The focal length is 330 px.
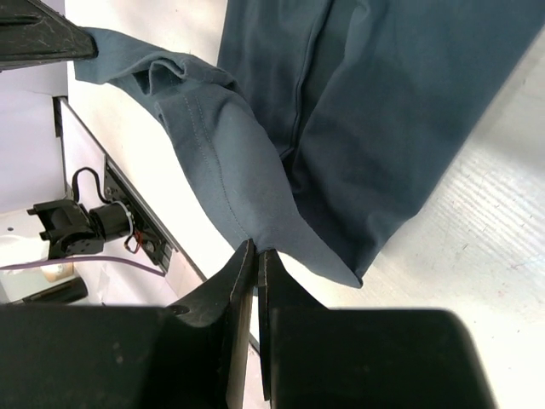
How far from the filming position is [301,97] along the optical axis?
0.28 meters

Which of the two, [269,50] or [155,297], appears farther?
[155,297]

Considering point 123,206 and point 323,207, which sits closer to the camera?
point 323,207

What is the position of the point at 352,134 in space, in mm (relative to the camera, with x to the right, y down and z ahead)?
(58, -55, 242)

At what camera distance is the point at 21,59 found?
219 millimetres

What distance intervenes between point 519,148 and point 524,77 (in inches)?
1.55

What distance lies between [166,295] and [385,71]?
0.55 meters

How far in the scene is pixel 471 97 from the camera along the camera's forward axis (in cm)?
18.7

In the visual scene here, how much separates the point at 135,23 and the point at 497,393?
53.7cm

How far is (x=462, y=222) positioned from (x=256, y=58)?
0.21 m

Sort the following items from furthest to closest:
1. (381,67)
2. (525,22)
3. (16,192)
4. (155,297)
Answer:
(16,192) > (155,297) > (381,67) > (525,22)

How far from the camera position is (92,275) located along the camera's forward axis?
0.93 m

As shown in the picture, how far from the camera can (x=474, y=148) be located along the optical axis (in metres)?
0.21

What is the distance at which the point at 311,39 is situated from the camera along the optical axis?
0.807ft

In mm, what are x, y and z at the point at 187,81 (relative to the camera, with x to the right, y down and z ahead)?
(-47, -71, 185)

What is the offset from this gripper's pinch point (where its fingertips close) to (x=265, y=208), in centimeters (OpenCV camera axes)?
(0.3, -1.7, 0.2)

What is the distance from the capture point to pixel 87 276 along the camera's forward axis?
958mm

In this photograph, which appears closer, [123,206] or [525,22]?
[525,22]

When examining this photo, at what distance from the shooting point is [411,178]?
22.4cm

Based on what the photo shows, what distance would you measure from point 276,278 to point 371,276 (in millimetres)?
214

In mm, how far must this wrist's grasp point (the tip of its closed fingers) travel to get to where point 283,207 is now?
23

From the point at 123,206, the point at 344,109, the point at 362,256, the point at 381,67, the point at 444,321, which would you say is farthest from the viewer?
the point at 123,206

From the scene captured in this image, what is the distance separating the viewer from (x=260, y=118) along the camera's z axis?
0.31 metres

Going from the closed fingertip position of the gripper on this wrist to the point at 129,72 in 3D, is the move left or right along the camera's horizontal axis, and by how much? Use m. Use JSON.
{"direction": "left", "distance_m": 0.085}

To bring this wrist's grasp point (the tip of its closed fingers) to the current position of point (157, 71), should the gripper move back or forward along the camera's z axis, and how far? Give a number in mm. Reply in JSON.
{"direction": "forward", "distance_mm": 40}

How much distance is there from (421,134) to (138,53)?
0.19 meters

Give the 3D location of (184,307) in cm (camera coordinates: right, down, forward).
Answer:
(-2.0, 2.2, 7.4)
